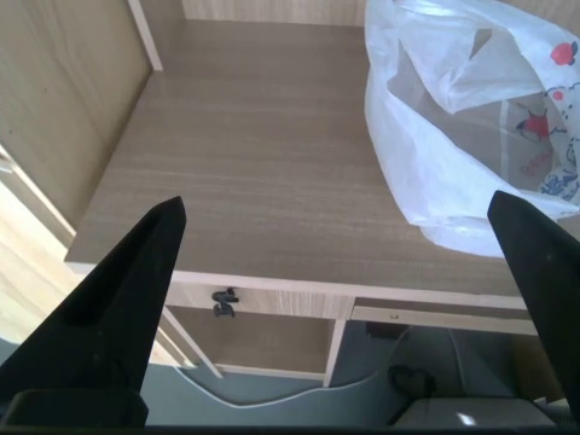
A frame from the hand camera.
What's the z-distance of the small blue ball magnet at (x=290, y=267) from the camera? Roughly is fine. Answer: Small blue ball magnet not found
